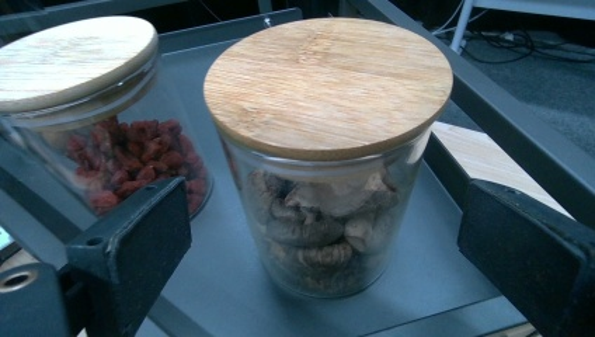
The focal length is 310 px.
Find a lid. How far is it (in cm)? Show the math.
Location: (327, 89)
Opposite edges: (205, 89), (449, 89)
Apparent size = 449 - 205 = 244 px
True size: about 6.3 cm
Distance from the camera = focal length * true size / apparent size = 310 * 6.3 / 244 = 8.0 cm
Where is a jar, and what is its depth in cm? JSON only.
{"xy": [93, 114], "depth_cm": 10.5}
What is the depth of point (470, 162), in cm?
33.4
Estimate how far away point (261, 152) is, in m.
0.07
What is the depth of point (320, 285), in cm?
12.0
